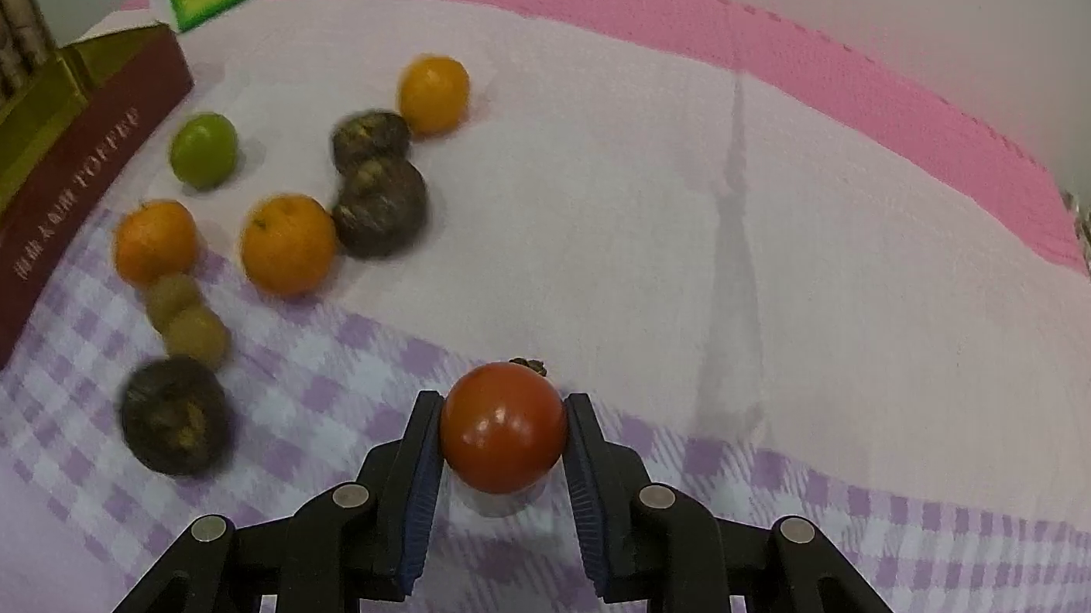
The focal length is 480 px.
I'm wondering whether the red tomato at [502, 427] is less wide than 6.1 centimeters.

yes

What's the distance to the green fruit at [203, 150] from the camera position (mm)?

186 millimeters

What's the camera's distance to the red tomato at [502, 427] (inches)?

4.0 inches

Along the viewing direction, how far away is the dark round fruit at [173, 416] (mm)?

114 millimeters

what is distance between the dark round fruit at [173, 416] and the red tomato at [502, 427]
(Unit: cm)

9.9 centimeters

